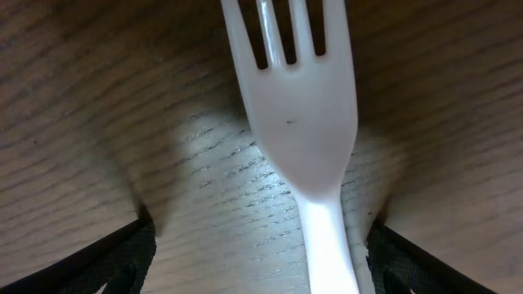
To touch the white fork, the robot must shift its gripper 0.9 cm right, 5.7 cm up and 1.3 cm back.
